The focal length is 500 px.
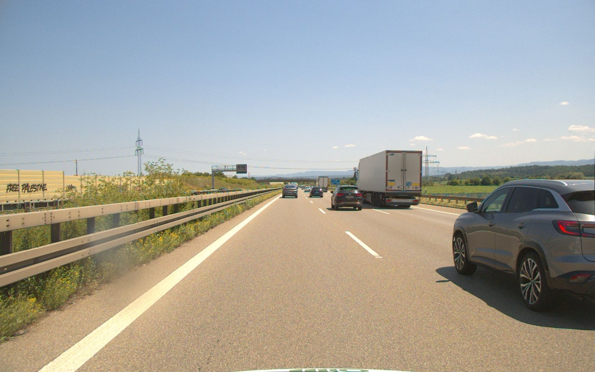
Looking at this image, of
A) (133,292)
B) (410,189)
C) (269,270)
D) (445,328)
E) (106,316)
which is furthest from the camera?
(410,189)

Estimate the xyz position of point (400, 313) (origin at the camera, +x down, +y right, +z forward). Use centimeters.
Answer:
(153, 120, 614)

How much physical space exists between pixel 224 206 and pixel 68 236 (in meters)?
15.9

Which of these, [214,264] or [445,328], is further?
[214,264]

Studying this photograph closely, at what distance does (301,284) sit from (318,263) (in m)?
2.22

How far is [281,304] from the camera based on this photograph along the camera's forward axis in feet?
21.4

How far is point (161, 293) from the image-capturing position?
720cm

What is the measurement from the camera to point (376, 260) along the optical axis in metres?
10.6

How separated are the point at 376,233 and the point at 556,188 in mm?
10331

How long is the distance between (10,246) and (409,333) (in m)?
4.94

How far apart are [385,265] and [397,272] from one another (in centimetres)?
90

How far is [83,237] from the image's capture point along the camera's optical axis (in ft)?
28.2

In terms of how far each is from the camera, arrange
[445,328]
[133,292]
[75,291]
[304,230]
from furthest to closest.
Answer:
[304,230] > [133,292] > [75,291] > [445,328]

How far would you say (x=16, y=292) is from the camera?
20.0ft

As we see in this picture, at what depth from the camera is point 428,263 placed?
10.1 m

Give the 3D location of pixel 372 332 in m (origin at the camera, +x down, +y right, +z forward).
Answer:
(1.52, 0.75, 5.34)

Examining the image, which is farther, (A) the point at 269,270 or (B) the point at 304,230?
(B) the point at 304,230

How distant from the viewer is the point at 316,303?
6.63m

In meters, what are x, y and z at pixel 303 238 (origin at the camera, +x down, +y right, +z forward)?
(1.57, 0.05, 14.89)

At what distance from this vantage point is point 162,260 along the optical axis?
412 inches

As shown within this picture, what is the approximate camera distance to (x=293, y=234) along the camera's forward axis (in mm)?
16184

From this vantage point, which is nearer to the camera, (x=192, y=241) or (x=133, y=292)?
(x=133, y=292)

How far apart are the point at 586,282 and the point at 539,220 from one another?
4.05 ft
